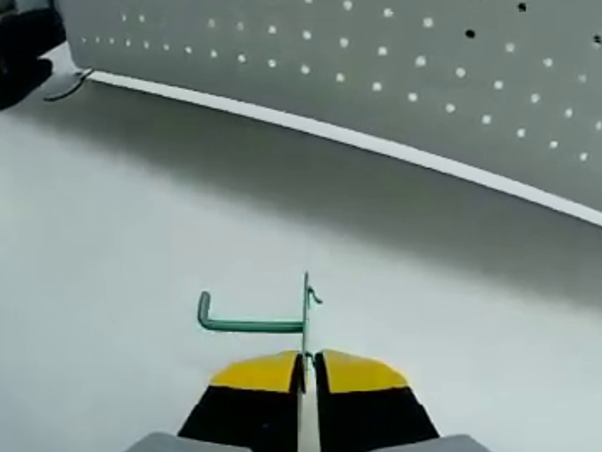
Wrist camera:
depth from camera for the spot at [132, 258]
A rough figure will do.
19 cm.
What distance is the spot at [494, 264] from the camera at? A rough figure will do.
19 cm.
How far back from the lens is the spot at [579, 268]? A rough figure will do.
19 cm.
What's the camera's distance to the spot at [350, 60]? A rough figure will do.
21 cm.
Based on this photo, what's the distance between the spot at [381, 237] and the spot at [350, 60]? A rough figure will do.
11 cm.
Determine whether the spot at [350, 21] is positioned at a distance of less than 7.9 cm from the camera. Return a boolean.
False
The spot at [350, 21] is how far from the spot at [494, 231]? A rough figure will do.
16 cm.
